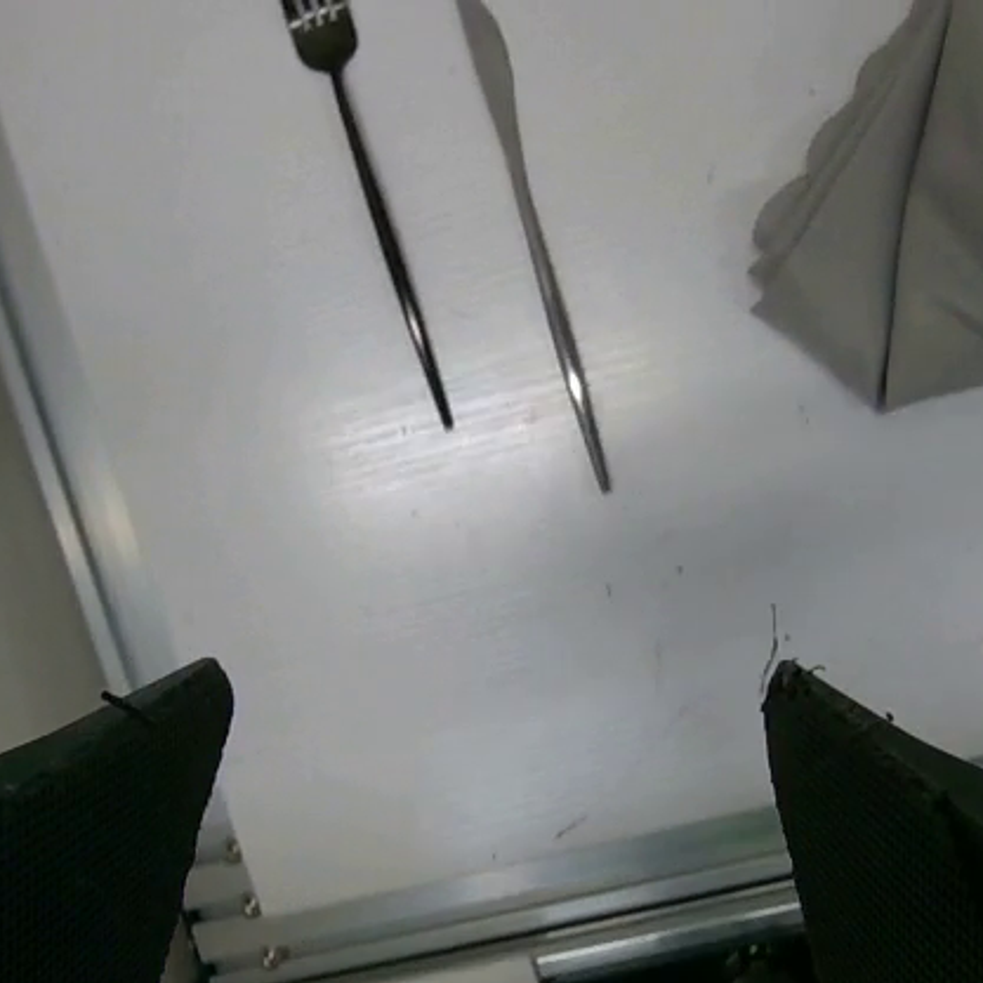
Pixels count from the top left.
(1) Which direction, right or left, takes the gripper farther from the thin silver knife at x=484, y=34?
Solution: right
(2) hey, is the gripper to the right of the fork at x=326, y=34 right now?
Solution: Yes.
